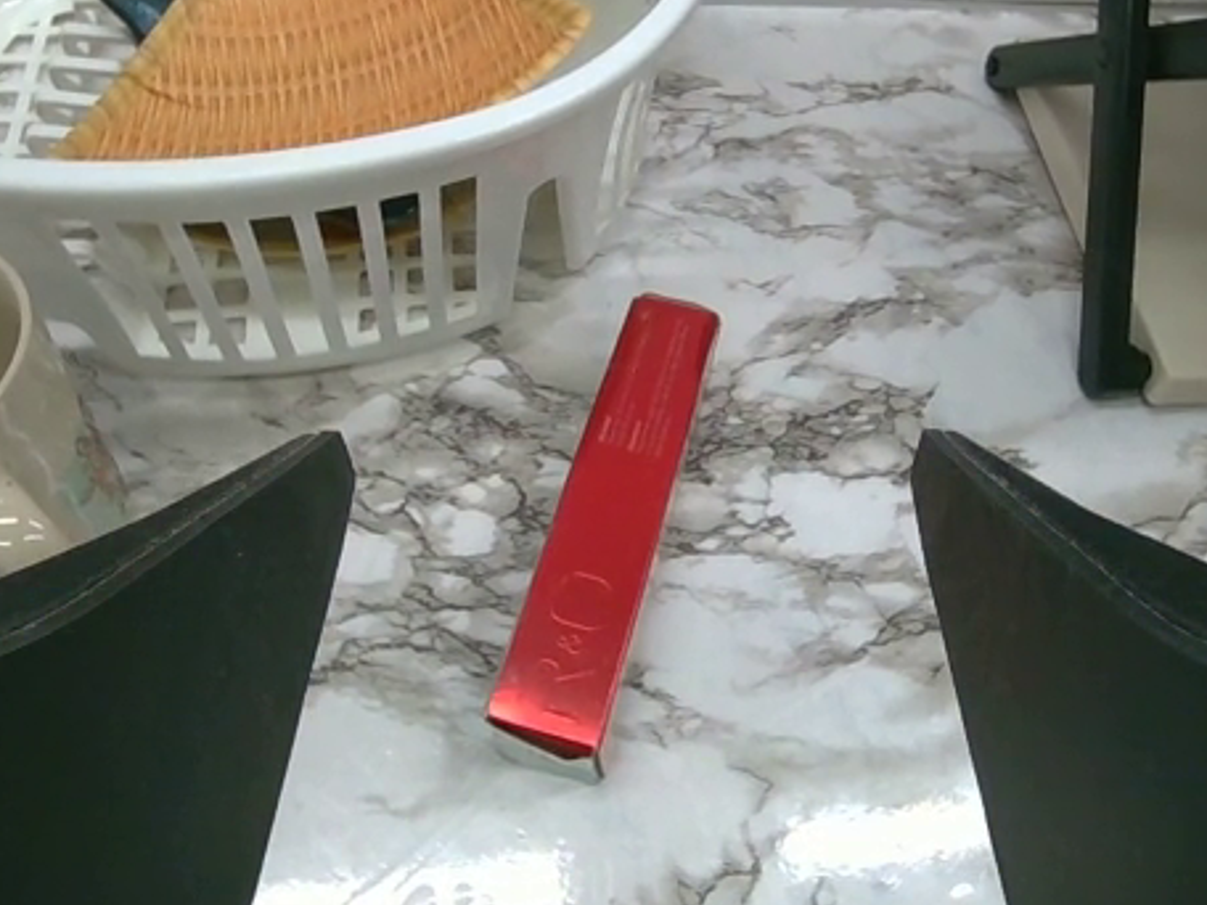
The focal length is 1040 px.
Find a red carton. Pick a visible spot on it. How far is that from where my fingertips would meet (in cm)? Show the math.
Where the fingertips would meet: pixel (621, 456), depth ≈ 14.9 cm
Red carton: pixel (549, 707), depth ≈ 35.0 cm
Ahead = object depth − fingertip depth = 35.0 − 14.9 = 20.1 cm
Right of the fingertips ≈ -3.3 cm
Down from the fingertips ≈ 11.1 cm
Straight-line distance = √(ahead² + right² + down²) = √(20.1² + (-3.3)² + 11.1²) = 23.2 cm
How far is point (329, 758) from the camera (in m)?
0.376
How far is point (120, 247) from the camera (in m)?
0.359
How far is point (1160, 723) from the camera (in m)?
0.077
